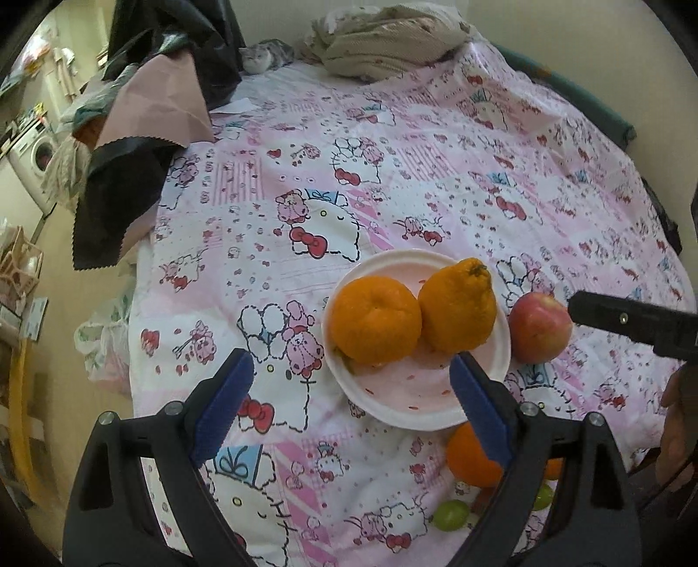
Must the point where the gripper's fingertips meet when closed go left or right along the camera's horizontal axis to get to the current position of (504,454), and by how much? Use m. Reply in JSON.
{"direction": "right", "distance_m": 0.046}

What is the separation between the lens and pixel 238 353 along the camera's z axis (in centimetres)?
10.5

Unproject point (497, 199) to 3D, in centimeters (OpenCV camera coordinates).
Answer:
(24.2, -13.2, 38.3)

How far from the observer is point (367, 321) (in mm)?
214

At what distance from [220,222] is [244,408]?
0.243 metres

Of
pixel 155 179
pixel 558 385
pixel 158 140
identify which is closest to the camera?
pixel 558 385

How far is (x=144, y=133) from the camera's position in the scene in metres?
0.258

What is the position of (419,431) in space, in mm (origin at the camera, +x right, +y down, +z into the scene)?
(65, 142, 218)

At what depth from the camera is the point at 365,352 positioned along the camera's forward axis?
0.719ft

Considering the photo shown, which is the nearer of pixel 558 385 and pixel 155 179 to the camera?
pixel 558 385

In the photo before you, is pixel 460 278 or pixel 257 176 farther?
pixel 257 176

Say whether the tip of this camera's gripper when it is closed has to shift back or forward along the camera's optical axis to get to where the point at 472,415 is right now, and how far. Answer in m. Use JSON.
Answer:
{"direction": "back", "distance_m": 0.046}

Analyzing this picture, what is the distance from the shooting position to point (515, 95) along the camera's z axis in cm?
48.1

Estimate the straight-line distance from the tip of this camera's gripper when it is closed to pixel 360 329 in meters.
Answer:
0.085

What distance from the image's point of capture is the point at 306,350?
25.3cm

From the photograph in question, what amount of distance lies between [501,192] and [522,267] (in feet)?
0.492

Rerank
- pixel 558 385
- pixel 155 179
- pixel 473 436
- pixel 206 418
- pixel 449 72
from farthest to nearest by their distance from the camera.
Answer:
pixel 449 72 → pixel 155 179 → pixel 558 385 → pixel 473 436 → pixel 206 418

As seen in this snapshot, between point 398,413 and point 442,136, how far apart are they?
515mm

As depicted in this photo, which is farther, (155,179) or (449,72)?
(449,72)

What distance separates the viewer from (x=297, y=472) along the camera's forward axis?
0.184 metres

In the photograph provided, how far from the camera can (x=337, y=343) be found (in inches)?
9.12

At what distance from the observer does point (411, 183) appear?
41.2cm

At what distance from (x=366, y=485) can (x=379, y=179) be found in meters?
0.418

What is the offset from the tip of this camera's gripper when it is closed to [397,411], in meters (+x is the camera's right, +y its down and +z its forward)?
(0.041, 0.082, 0.085)

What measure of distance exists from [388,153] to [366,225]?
19.0 cm

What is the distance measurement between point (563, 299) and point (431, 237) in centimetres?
21.9

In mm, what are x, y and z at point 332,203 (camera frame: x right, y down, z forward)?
(-26, -108, 368)
